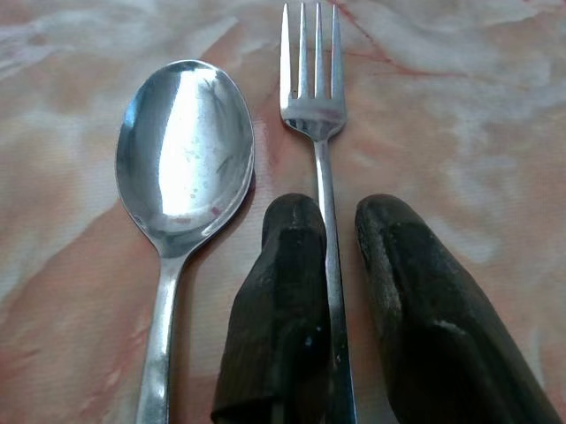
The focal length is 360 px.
Which of these is closer to the viewer: the surface at column 357, row 329 or the fork @ column 319, row 132? Answer in JSON.
Answer: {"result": "surface at column 357, row 329"}
Which one's nearer, the spoon @ column 183, row 159 or the surface at column 322, row 112? Answer in JSON.
Answer: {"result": "spoon @ column 183, row 159"}
How far is the surface at column 67, row 346 from me, looking through this camera (centimeters)? Answer in JSON.
Answer: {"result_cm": 8.8}
